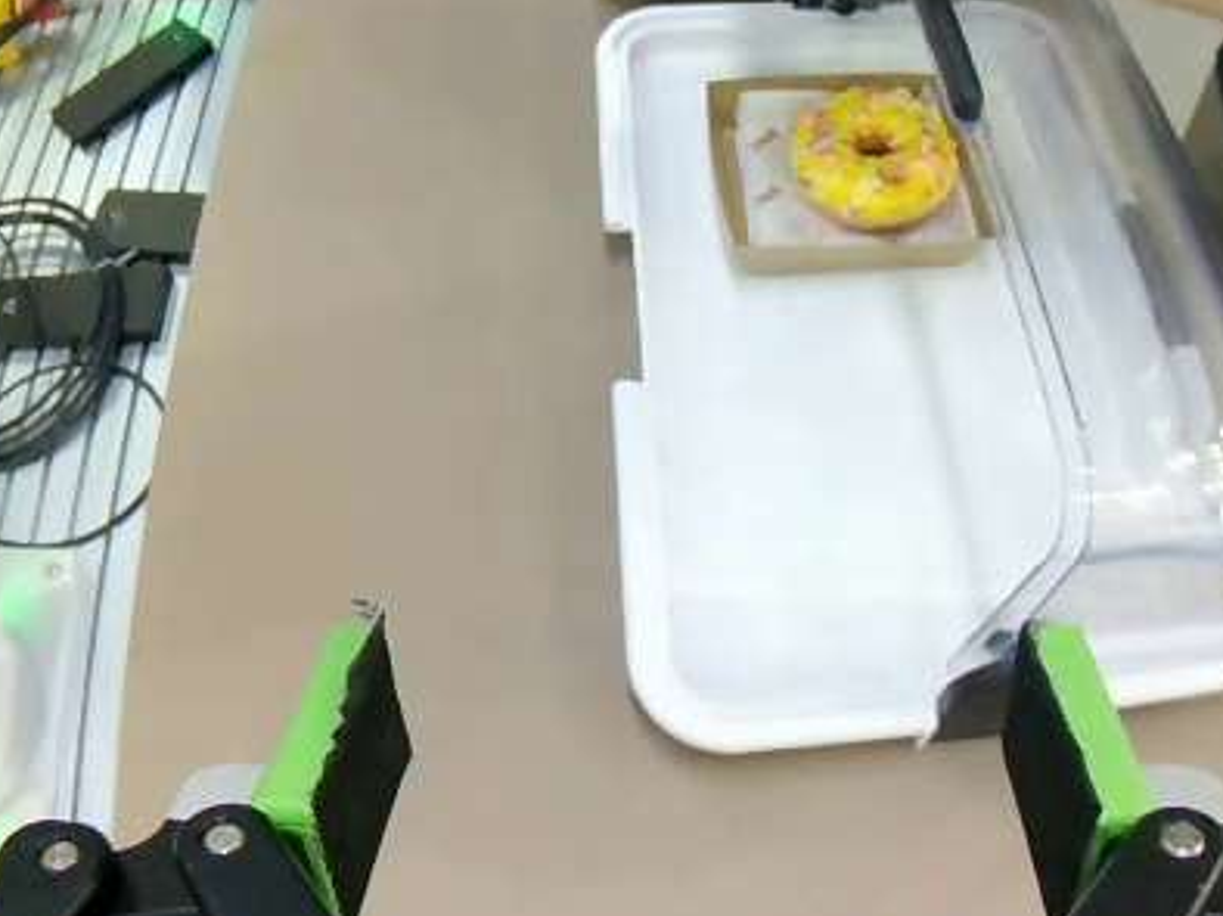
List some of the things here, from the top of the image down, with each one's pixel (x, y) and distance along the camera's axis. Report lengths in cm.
1. yellow donut: [873, 159]; 60.9 cm
2. brown cardboard box: [951, 237]; 60.2 cm

